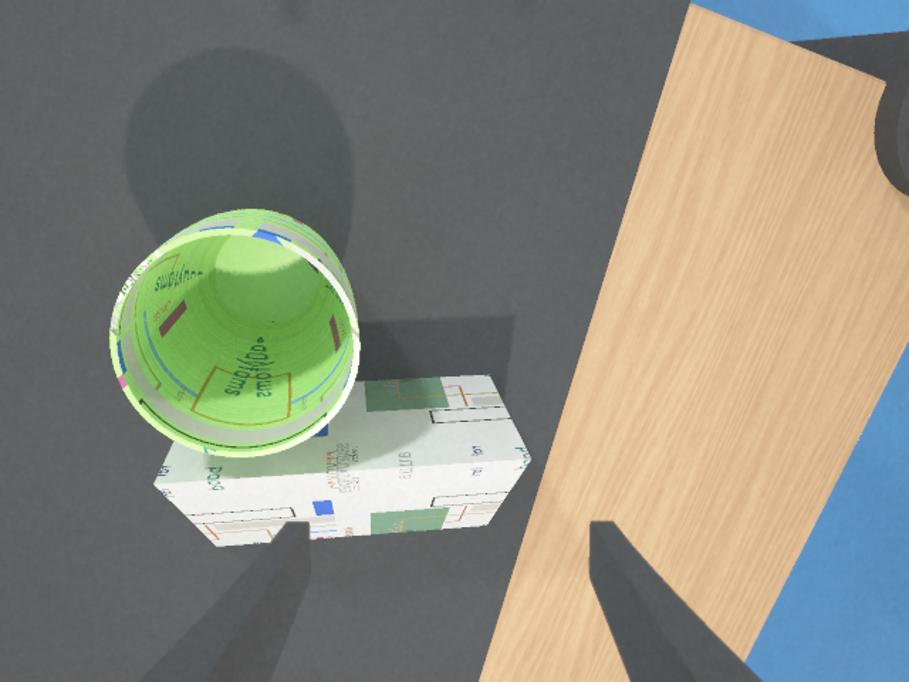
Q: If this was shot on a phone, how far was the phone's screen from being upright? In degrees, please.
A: 70
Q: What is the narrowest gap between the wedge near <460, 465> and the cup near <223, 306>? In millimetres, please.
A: 17
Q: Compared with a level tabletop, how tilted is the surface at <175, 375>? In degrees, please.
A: 86
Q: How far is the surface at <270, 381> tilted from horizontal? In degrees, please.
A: 82
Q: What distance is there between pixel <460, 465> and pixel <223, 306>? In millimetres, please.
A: 146
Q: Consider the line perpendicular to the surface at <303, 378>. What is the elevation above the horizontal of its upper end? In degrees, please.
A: 7
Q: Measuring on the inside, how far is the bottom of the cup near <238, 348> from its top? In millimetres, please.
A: 110
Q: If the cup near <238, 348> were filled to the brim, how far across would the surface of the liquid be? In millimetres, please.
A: 82
